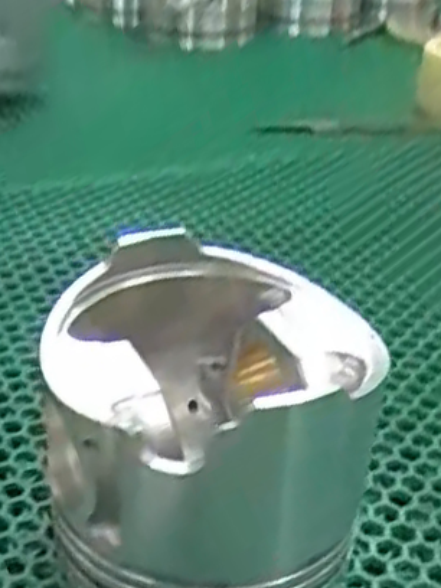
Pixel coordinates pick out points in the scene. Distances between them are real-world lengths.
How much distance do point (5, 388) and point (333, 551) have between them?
188 millimetres

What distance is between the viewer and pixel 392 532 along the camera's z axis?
35.6 cm

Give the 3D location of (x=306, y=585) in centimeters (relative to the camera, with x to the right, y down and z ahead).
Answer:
(2.9, 9.8, 30.4)

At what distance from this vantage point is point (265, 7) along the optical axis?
0.985 m

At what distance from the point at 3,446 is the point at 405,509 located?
0.169 metres

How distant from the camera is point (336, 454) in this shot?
0.280 m

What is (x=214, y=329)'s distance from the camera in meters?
0.361

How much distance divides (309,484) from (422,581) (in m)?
0.084

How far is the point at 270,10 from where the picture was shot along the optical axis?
989 millimetres

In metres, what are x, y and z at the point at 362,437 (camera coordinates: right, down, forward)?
(0.043, 0.043, 0.280)

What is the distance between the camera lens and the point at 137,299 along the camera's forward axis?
0.346 metres

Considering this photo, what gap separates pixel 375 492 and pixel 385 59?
59.2cm

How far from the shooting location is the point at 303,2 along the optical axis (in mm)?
1001

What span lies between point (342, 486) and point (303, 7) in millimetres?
791

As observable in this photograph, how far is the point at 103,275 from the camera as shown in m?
0.334

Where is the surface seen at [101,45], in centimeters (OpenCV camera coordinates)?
(-11.1, -22.5, 88.1)

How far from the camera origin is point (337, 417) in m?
0.271
